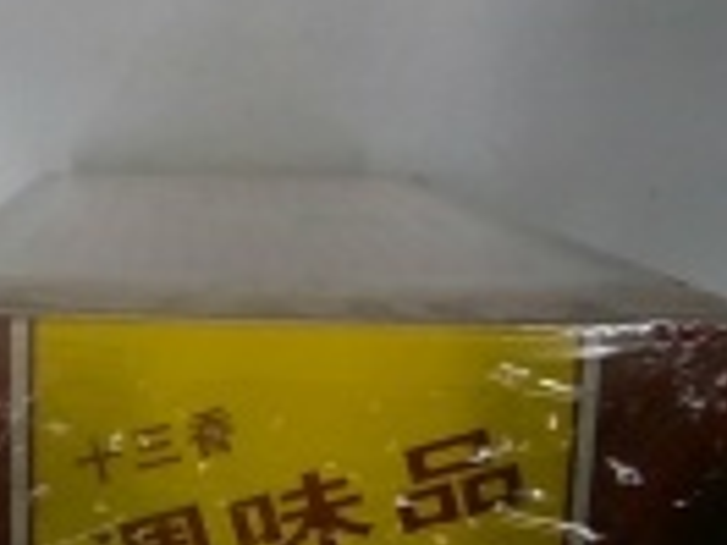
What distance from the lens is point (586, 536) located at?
8.1 centimetres

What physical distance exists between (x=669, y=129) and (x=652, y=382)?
0.144m

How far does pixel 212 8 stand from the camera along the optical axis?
20.1cm

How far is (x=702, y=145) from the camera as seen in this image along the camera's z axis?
21.8cm

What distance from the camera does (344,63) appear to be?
20.6 centimetres

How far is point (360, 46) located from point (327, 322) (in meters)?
0.138

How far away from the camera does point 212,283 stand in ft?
0.286

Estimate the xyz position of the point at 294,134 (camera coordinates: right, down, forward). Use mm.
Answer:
(-12, -23, 207)

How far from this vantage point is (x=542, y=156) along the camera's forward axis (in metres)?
0.214

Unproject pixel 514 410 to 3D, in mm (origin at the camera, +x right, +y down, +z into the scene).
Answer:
(9, 9, 78)

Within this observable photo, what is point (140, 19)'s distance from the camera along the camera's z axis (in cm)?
20.0

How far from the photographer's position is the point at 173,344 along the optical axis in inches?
2.89

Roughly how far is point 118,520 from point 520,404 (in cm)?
2.6

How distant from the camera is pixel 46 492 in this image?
74mm

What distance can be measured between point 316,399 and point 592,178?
148mm

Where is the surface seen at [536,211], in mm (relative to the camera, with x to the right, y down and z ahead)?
(28, -10, 216)

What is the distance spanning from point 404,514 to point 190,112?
0.447ft
